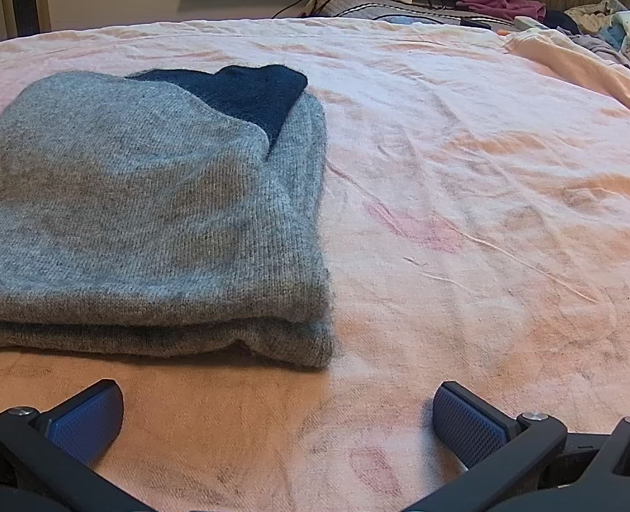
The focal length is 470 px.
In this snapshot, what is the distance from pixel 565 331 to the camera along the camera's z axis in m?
0.166

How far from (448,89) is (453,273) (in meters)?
0.262

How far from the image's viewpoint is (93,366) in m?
0.146

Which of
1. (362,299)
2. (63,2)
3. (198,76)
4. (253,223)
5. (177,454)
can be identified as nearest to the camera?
(177,454)

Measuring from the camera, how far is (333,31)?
1.958 feet

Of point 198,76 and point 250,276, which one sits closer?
point 250,276

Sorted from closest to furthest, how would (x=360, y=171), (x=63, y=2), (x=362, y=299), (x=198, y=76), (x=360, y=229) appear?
(x=362, y=299)
(x=360, y=229)
(x=360, y=171)
(x=198, y=76)
(x=63, y=2)

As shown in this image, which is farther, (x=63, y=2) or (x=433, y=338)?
(x=63, y=2)

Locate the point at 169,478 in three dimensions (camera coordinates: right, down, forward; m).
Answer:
(-0.040, 0.062, 0.116)

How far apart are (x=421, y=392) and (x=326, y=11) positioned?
3.791 ft

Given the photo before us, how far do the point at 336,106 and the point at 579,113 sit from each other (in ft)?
0.816

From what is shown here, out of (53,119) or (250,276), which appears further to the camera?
(53,119)

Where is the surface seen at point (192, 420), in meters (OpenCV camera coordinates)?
(-0.037, 0.050, 0.133)

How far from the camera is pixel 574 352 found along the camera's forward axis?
158mm

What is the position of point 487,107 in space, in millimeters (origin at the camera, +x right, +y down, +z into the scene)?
(142, -121, 354)

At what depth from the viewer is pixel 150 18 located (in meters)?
1.250

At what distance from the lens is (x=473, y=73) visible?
0.451 meters

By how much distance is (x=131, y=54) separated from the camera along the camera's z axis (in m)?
0.483

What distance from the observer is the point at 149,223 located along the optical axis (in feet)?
0.590

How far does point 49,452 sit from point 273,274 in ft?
0.281

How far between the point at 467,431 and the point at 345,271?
0.314ft

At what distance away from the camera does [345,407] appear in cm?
14.1

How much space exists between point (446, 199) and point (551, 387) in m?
0.119
